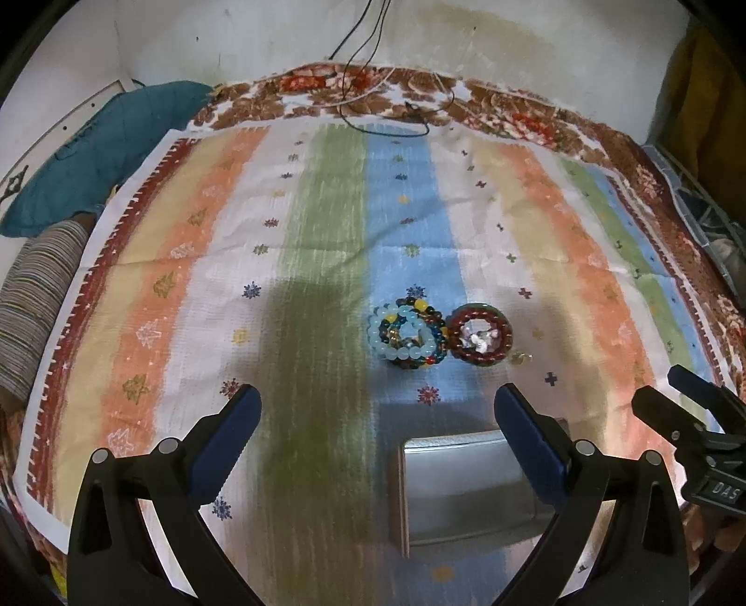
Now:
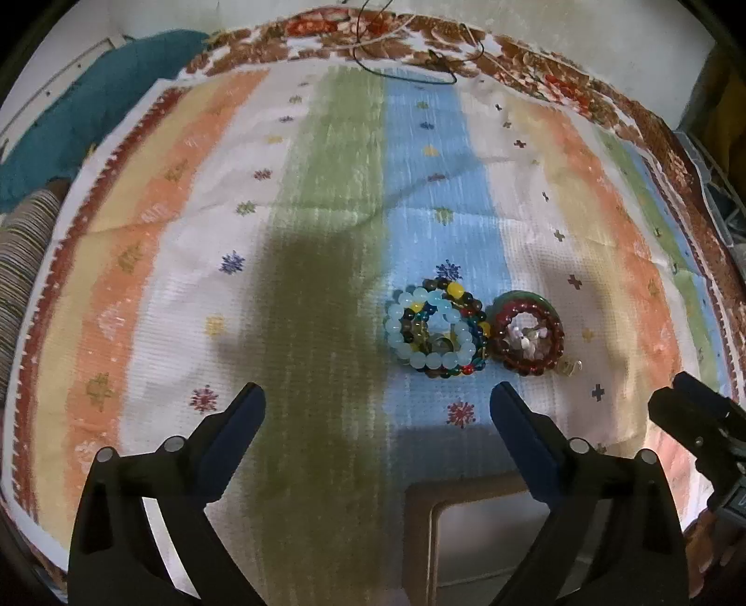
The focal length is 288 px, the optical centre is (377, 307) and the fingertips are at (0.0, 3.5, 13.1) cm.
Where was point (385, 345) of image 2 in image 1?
[368, 345]
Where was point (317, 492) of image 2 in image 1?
[318, 453]
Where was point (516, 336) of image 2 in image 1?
[468, 335]
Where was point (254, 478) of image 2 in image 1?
[269, 442]
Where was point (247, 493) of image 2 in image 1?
[263, 455]
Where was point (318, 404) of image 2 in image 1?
[318, 386]
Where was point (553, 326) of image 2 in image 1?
[501, 327]
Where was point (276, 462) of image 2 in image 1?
[286, 430]
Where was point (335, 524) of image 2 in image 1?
[331, 481]
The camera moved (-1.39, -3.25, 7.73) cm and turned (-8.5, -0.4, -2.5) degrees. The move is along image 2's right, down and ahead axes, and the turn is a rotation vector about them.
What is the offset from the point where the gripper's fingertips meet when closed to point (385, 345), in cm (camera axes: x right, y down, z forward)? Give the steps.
Same point in image 1: (368, 345)
Lens distortion: small
Without the rotation = (368, 345) rotated by (8.5, 0.4, 2.5) degrees = (369, 302)
Shift in y = 302 − 345 = -43 px
Pixels from centre = 302 − 307 = -5 px
Depth = (focal length × move down − pixels from centre × move ahead) ÷ shift = (288 × (-3.25) − (-5) × 7.73) ÷ (-43) = (-936 − (-38.65)) ÷ (-43) = -897.35 ÷ (-43) = 20.9 cm
Right of the camera = (x − centre x) × depth ÷ focal length = (385 − 377) × 20.9 ÷ 288 = 0.6 cm
Down from the camera = (y − centre y) × depth ÷ focal length = (345 − 307) × 20.9 ÷ 288 = 2.8 cm
Offset = (right, down, depth) − fingertips = (0.6, 2.8, 20.9) − (0.0, 3.5, 13.1) = (0.6, -0.7, 7.8) cm
Between the fingers? no
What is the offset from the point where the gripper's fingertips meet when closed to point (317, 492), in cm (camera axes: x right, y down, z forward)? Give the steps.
Same point in image 1: (318, 453)
Lens distortion: too large to triangulate
Depth by eye ≈ 15.8 cm
Right of the camera ≈ -4.0 cm
Down from the camera ≈ 12.2 cm
Offset = (right, down, depth) − fingertips = (-4.0, 12.2, 15.8) − (0.0, 3.5, 13.1) = (-4.0, 8.7, 2.7) cm
Between the fingers? no
